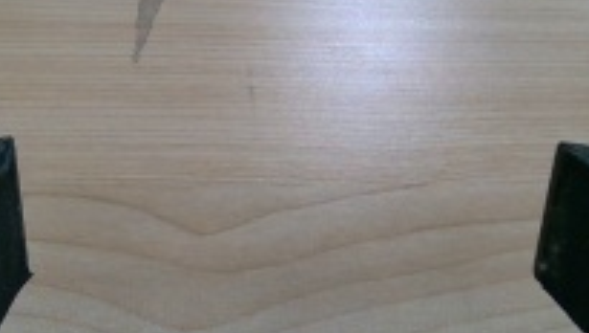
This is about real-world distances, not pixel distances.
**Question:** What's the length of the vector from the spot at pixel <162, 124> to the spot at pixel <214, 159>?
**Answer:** 20 millimeters

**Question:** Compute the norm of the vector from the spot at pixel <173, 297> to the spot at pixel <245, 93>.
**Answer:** 71 millimeters

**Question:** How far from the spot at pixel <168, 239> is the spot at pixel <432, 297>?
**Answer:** 61 millimeters

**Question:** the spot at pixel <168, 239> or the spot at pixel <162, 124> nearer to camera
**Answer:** The spot at pixel <168, 239>

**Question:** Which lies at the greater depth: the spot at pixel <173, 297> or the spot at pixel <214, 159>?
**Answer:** The spot at pixel <214, 159>

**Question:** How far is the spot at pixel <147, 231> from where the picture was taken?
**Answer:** 147 millimeters

